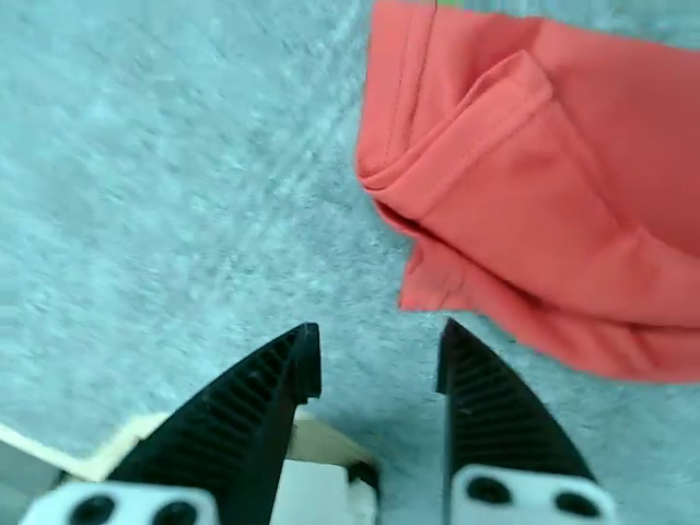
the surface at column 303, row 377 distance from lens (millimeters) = 122
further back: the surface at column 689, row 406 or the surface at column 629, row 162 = surface at column 689, row 406
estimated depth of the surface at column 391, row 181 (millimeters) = 179
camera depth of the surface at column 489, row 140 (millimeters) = 174
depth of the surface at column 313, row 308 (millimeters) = 218
